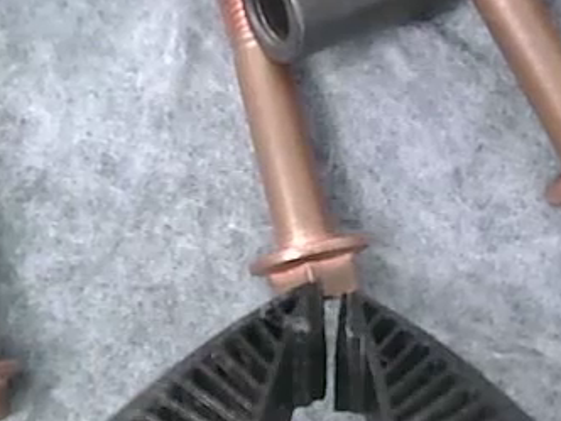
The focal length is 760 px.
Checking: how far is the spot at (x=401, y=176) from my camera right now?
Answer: 13.8 cm
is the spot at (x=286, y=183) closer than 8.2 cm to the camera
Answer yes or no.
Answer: No
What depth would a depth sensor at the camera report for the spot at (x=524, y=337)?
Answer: 13.4 cm
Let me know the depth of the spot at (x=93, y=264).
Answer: 14.2 cm
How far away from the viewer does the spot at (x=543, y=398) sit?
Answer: 13.3 cm
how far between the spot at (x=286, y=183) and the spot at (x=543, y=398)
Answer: 6.0 cm
